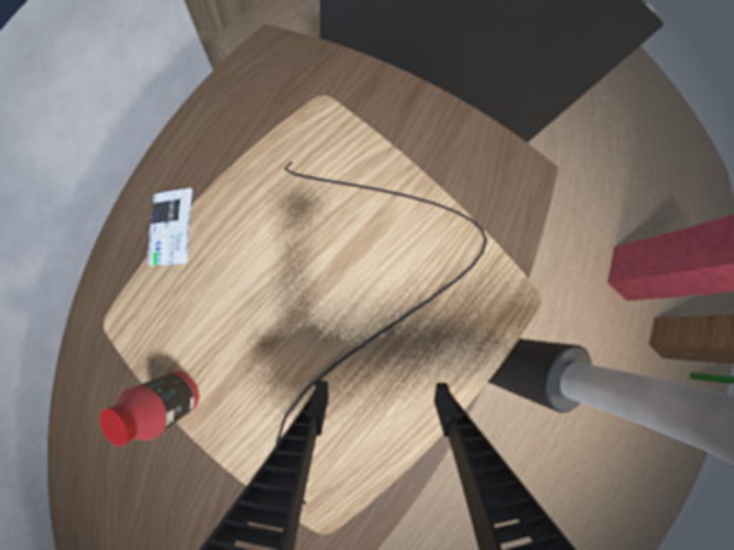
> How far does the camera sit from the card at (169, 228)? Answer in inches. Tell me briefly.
10.8 inches or so.
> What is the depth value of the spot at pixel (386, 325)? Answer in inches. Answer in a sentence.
I'd say 11.4 inches.
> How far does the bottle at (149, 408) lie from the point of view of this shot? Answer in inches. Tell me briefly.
Approximately 6.7 inches.
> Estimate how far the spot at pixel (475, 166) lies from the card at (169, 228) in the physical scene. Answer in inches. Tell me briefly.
roughly 14.4 inches
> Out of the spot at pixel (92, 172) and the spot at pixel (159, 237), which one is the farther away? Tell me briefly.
The spot at pixel (92, 172), by depth.
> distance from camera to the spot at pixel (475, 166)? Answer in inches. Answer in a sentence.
The camera is 12.8 inches from the spot at pixel (475, 166).
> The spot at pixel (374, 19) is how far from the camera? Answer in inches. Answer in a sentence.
Its depth is about 16.3 inches.
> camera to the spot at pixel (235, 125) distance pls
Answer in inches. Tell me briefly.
About 11.7 inches from the camera.
